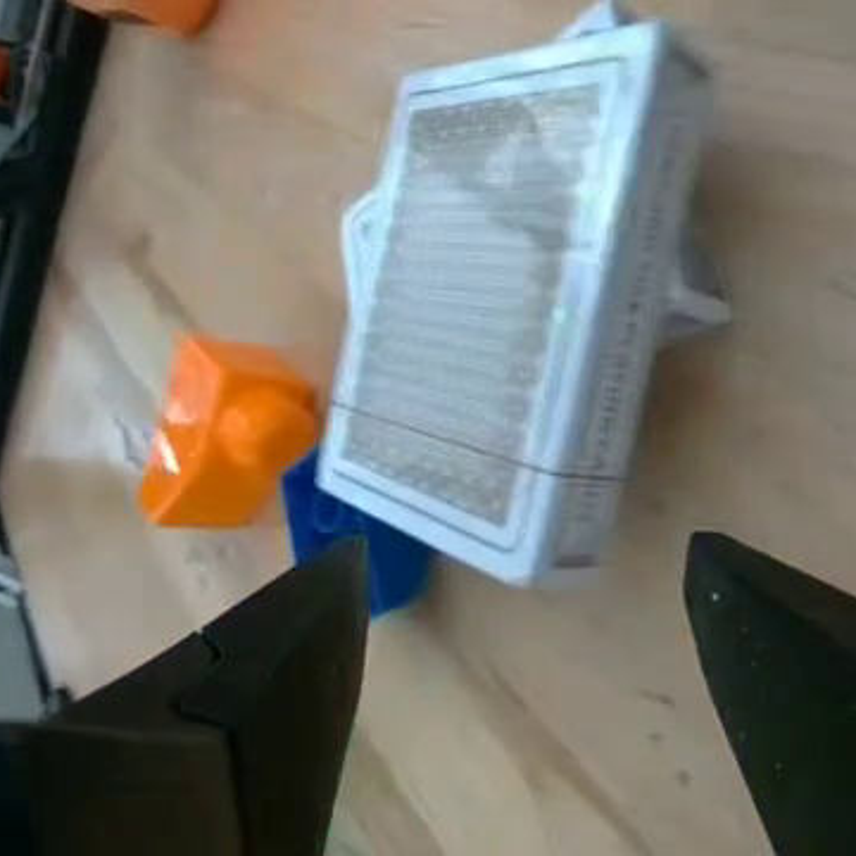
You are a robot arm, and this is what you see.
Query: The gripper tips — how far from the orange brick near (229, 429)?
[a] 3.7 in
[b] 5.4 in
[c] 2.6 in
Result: b
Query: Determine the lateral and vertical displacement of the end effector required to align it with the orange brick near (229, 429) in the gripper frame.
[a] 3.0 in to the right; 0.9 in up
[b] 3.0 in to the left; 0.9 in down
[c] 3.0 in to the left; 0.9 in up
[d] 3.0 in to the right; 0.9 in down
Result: b
